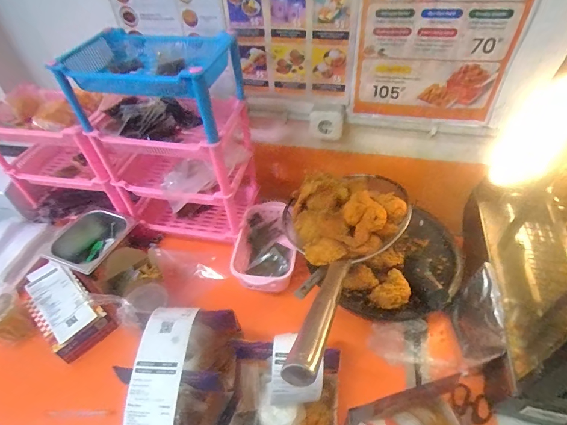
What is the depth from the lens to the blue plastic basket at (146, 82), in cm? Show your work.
Edges: (47, 67), (241, 74)
True size across the line of sight ≈ 37.3 cm
Size in the image = √((241 − 47)² + (74 − 67)²) = 194 px
Focal length ≈ 340 px
Depth = focal length × true size ÷ size in the image = 340 × 37.3 ÷ 194 = 65.4 cm
